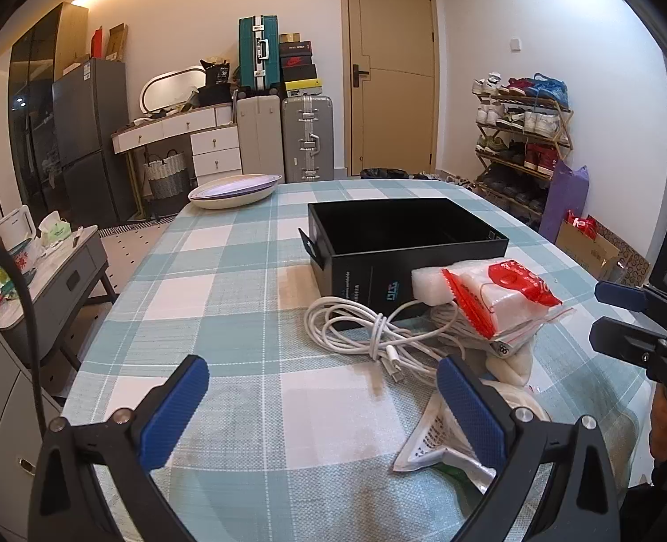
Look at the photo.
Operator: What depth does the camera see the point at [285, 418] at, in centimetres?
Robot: 16.0 centimetres
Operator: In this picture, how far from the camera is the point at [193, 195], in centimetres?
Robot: 50.9 centimetres
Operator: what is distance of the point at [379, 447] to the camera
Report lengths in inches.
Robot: 5.6 inches
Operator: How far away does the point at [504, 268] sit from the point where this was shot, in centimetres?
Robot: 16.3 centimetres
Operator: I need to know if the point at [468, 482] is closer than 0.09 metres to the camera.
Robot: no
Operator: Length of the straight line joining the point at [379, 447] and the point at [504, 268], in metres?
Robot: 0.144 metres
